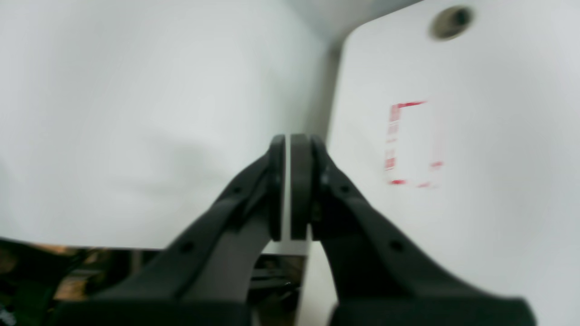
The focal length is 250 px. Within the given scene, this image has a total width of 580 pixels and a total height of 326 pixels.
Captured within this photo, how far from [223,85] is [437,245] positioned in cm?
44.8

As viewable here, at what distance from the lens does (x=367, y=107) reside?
0.519 meters

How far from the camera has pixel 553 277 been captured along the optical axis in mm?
277

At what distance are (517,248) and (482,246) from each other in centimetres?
3.6

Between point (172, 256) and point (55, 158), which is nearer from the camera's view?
point (172, 256)

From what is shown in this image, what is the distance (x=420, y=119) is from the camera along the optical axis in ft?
1.422

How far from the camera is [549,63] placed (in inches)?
13.02

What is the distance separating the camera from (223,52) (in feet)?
1.516

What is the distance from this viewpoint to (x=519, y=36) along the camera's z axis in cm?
36.5

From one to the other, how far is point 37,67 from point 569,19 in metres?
0.715

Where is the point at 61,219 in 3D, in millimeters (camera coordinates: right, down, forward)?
(-312, 73, 325)

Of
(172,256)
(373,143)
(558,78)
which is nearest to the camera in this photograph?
(172,256)

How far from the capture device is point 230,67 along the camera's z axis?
1.548 ft

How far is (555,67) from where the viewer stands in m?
0.325

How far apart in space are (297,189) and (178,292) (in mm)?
52

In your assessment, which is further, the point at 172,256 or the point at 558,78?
the point at 558,78

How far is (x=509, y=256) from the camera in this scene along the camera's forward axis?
1.008 ft

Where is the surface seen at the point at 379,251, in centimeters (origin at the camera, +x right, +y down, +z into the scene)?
(2.1, 2.1, 6.1)

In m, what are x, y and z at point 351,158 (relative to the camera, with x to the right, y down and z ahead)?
(0.116, -0.014, 0.503)

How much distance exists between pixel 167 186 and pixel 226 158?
11.4 centimetres

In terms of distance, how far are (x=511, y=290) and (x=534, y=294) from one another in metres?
0.020

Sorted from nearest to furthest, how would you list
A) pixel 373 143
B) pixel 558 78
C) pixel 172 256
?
1. pixel 172 256
2. pixel 558 78
3. pixel 373 143

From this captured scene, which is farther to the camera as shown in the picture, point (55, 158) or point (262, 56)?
point (262, 56)
